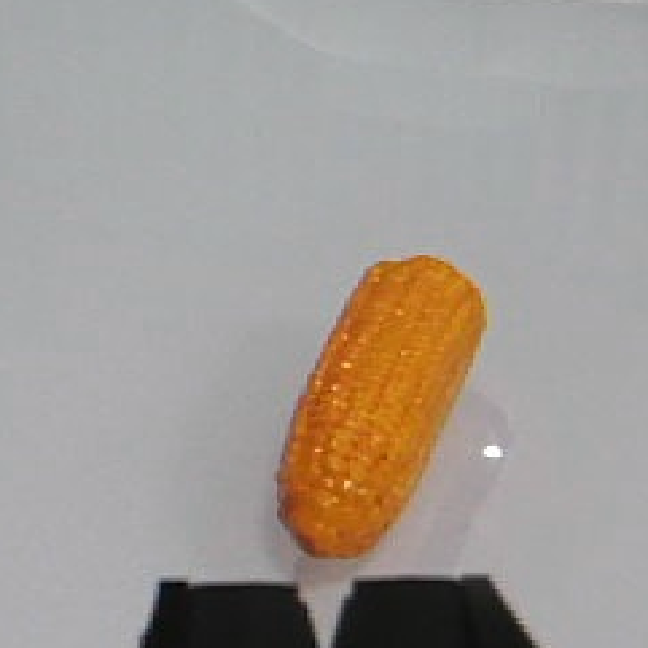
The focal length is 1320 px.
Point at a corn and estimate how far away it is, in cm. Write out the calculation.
Location: (401, 345)
Endpoints: (309, 377), (437, 434)
Span in pixels = √((437 − 309)² + (434 − 377)²) = 140 px
True span ≈ 4.2 cm
Depth = focal length × true span ÷ span in pixels = 1320 × 4.2 ÷ 140 = 39.6 cm
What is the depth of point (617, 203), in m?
0.596
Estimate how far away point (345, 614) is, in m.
0.107
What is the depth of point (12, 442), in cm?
42.2
